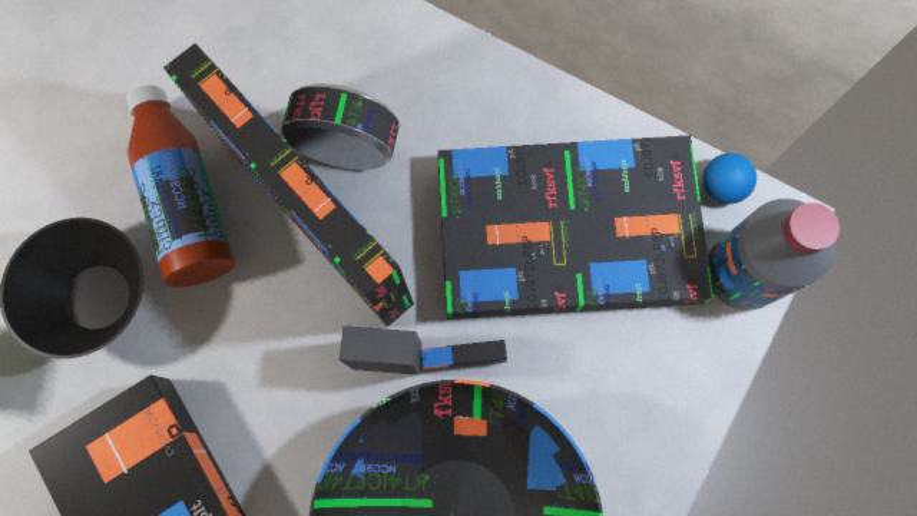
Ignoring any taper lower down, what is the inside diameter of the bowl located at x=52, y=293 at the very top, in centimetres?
9.9cm
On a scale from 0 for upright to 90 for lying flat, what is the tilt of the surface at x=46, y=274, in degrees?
33 deg
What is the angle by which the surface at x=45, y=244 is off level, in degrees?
60 deg
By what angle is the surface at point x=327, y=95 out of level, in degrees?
6 deg
